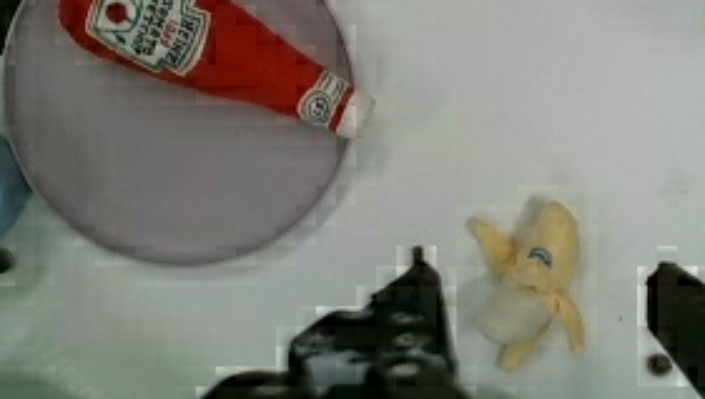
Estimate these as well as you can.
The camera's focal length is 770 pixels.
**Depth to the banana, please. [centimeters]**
~55.8 centimetres

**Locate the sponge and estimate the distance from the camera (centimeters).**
I can't find the sponge in this picture.

